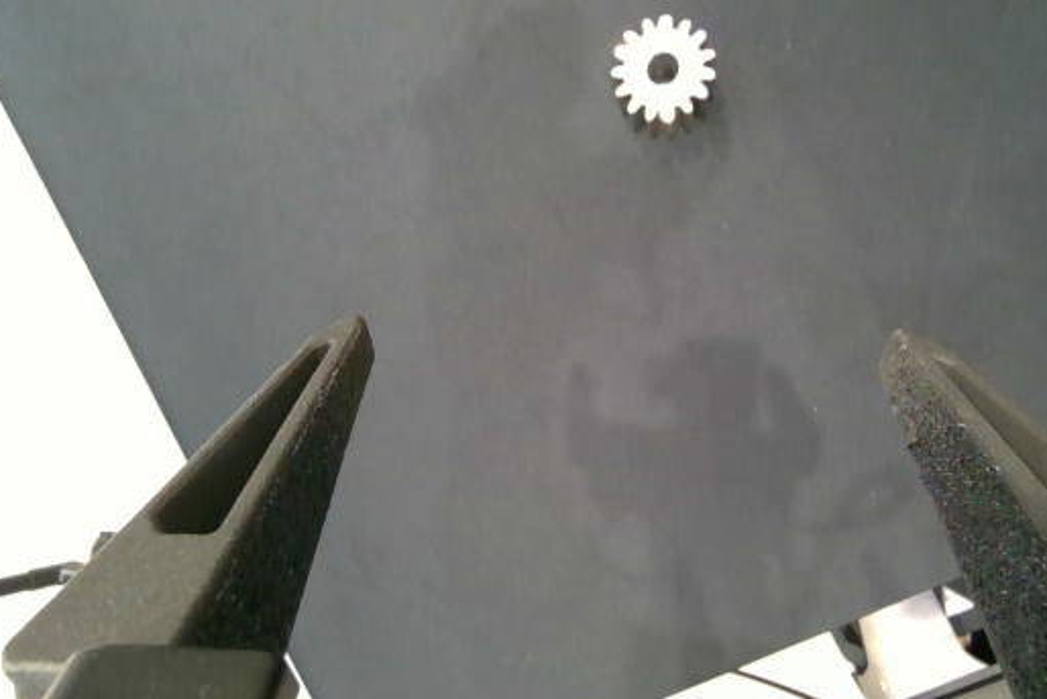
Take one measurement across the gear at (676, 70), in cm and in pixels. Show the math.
True size ≈ 4.9 cm
Endpoints: (612, 70), (713, 70)
Size in the image = 713 - 612 = 101 px
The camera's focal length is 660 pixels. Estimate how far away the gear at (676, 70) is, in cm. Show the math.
Depth = focal length × true size / size in the image = 660 × 4.9 / 101 = 32.0 cm
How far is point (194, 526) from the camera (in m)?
0.08
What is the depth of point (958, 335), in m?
0.34
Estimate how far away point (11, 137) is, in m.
0.42
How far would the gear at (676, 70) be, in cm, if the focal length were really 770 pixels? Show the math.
Depth = focal length × true size / size in the image = 770 × 4.9 / 101 = 37.4 cm
